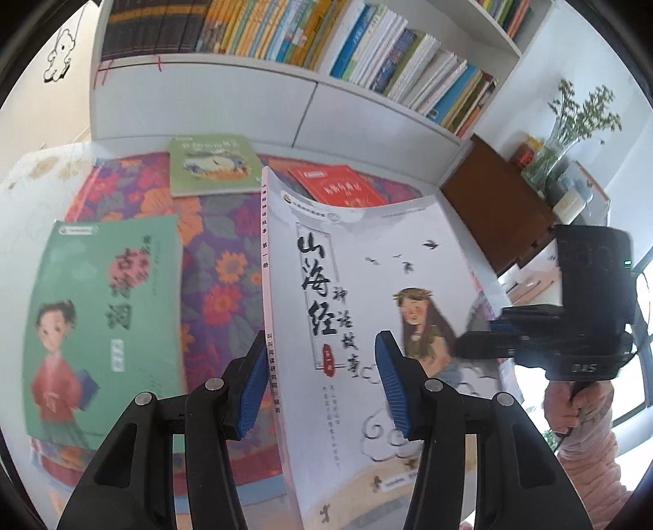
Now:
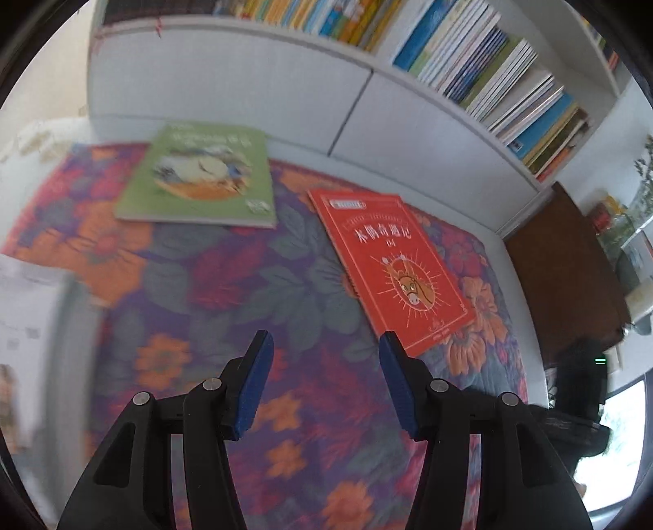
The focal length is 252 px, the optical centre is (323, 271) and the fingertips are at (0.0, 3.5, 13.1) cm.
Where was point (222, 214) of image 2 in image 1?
[243, 186]
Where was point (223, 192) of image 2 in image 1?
[238, 174]
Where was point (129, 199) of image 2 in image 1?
[176, 184]
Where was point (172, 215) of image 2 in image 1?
[211, 190]
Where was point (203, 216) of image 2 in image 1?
[231, 188]
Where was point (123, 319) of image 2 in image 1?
[200, 248]
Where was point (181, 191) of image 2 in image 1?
[210, 176]
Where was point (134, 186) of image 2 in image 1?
[175, 177]
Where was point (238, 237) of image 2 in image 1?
[255, 198]
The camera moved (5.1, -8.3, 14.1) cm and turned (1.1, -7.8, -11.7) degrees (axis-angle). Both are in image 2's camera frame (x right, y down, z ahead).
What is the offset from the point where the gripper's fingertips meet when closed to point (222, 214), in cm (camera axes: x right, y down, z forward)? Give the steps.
Match in image 1: (243, 186)
Lens distortion: small
Corrected for the turn = (243, 186) rotated by (-1.1, 7.8, 11.7) degrees = (297, 183)
Shift in x = 297 - 222 = 75 px
Pixels from centre = 297 - 323 = -26 px
Depth = (focal length · move right - pixels from centre · move ahead) / shift = (252 · 5.1 - (-26) · 14.1) / 75 = (1285.2 - (-366.6)) / 75 = 1651.8 / 75 = 22.0 cm
Right of the camera ≈ -9.7 cm
Down from the camera ≈ -5.5 cm
Offset = (right, down, depth) - fingertips = (-9.7, -5.5, 22.0) - (0.0, 3.5, 13.1) = (-9.7, -9.0, 8.9) cm
Would closing now pinch that exact spot? no
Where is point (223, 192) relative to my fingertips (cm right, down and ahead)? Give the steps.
Match in image 1: (238, 174)
Lens distortion: small
Corrected for the turn = (238, 174) rotated by (-1.1, 7.8, 11.7) degrees = (295, 171)
Shift in x = 295 - 223 = 72 px
Pixels from centre = 295 - 323 = -28 px
Depth = (focal length · move right - pixels from centre · move ahead) / shift = (252 · 5.1 - (-28) · 14.1) / 72 = (1285.2 - (-394.8)) / 72 = 1680 / 72 = 23.3 cm
Right of the camera ≈ -10.2 cm
Down from the camera ≈ -8.0 cm
Offset = (right, down, depth) - fingertips = (-10.2, -8.0, 23.3) - (0.0, 3.5, 13.1) = (-10.2, -11.5, 10.2) cm
Would closing now pinch that exact spot? no
